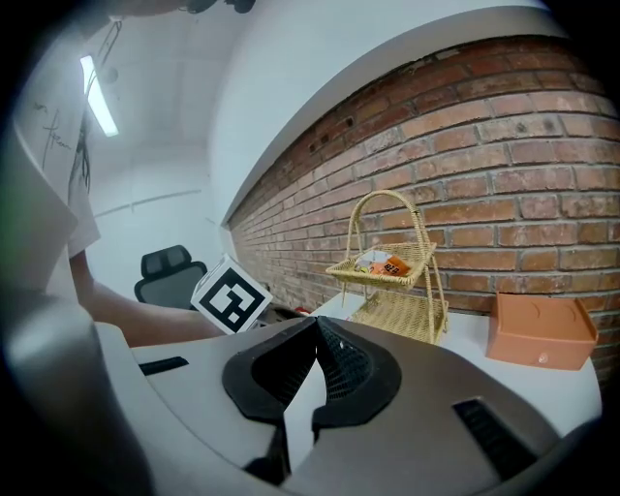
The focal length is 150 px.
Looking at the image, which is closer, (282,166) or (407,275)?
(407,275)

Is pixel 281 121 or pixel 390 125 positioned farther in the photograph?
pixel 281 121

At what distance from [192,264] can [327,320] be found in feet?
3.838

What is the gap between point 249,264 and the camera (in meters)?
1.759

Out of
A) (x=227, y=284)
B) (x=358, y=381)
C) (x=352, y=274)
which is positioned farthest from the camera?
(x=352, y=274)

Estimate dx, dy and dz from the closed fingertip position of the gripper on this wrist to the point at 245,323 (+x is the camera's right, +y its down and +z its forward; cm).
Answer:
(-6.9, 2.7, 2.8)

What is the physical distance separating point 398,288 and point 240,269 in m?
0.199

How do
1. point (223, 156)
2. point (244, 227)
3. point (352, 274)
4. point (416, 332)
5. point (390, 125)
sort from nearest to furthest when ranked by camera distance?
point (352, 274) < point (416, 332) < point (390, 125) < point (223, 156) < point (244, 227)

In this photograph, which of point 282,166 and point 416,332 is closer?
point 416,332

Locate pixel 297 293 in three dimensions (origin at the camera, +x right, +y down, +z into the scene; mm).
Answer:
(-135, 309, 949)

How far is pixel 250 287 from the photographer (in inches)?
5.63

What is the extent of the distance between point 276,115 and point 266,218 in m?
0.685

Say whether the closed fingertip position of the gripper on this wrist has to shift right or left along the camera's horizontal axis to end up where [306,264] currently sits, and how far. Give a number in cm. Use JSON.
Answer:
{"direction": "left", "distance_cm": 5.4}

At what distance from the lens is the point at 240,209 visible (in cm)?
147.9

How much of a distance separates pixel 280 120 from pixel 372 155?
35.3 cm

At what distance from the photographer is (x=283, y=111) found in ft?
1.317

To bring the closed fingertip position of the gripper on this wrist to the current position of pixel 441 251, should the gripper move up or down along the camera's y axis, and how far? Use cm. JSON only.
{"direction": "up", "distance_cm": 4.2}

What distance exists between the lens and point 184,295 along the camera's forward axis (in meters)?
0.740

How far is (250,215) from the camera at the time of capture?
127.0 cm

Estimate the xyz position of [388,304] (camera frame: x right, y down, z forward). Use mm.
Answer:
(213, 174, 399)

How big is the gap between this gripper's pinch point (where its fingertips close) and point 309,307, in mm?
845

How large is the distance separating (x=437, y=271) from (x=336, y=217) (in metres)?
0.388

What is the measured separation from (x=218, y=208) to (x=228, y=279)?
229.1 centimetres

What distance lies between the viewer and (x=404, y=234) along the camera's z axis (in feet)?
1.246

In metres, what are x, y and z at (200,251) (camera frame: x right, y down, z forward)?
(-1.936, 0.073, 2.026)

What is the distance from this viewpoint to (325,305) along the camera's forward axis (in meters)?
0.538

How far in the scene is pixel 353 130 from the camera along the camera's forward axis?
1.296ft
